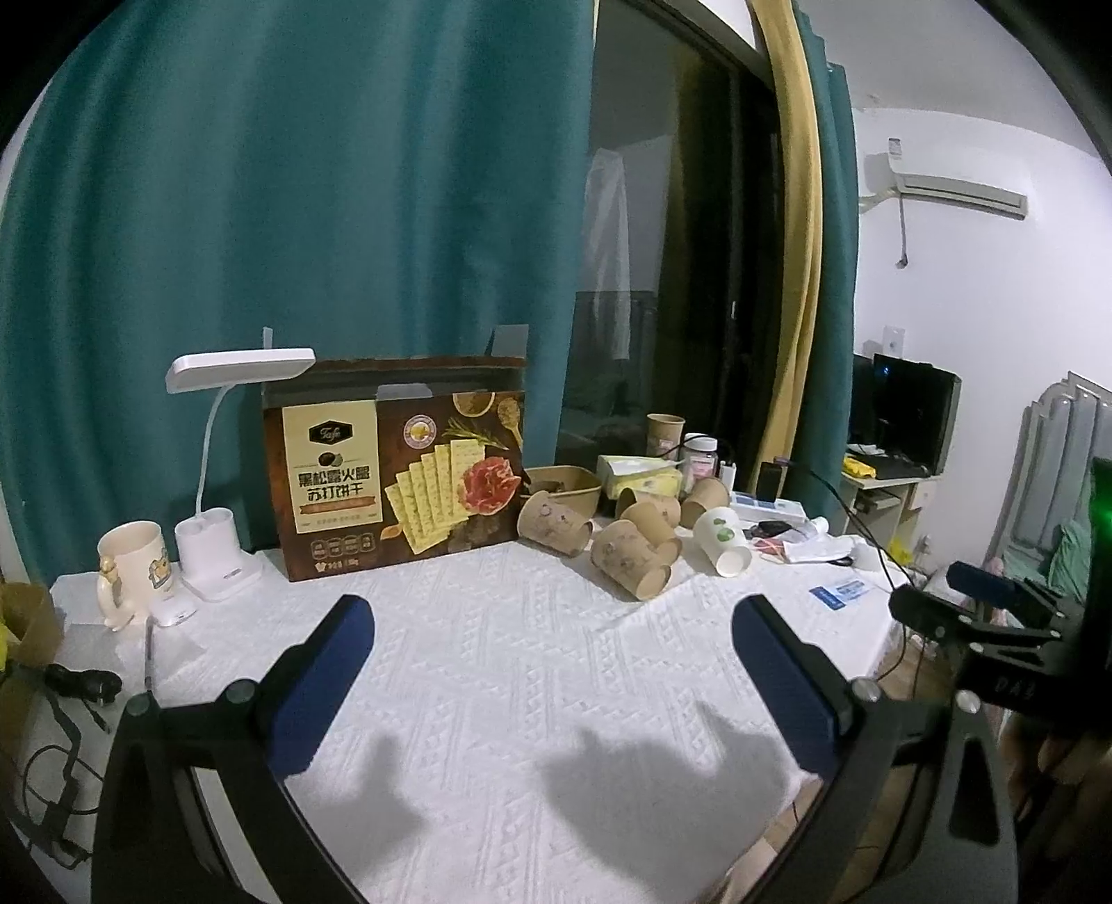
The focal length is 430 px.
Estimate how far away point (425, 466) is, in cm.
51.4
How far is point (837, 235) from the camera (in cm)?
89.9
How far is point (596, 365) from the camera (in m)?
1.559
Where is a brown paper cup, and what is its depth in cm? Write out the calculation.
Position in the image: (554, 526)
Endpoints: (545, 545), (564, 505)
Size in the image = √((564 − 545)² + (545 − 505)²) = 44 px
True size ≈ 6.2 cm
Depth = focal length × true size ÷ size in the image = 430 × 6.2 ÷ 44 = 60.6 cm
